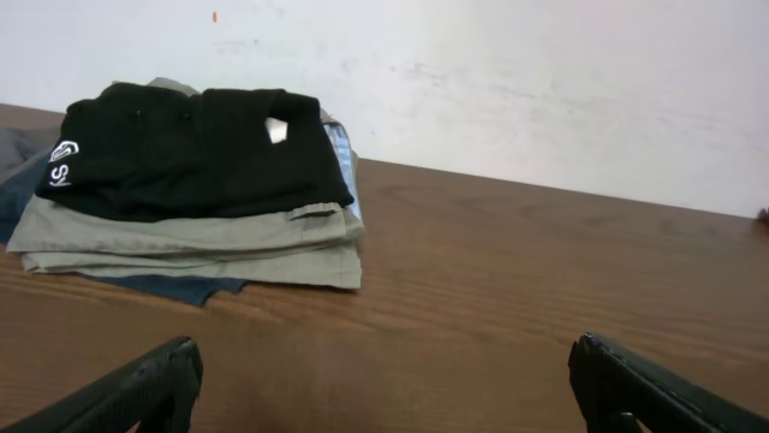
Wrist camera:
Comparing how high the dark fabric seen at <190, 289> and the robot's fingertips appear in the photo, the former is higher.
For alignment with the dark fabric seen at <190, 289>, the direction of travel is left.
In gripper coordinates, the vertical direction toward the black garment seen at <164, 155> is down.
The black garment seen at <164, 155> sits 301 millimetres from the gripper's fingertips.
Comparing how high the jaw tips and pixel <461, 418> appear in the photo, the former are higher.
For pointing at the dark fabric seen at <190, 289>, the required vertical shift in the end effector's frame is down.
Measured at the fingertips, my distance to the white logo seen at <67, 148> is 323 millimetres.
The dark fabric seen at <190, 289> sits 317 millimetres from the camera.
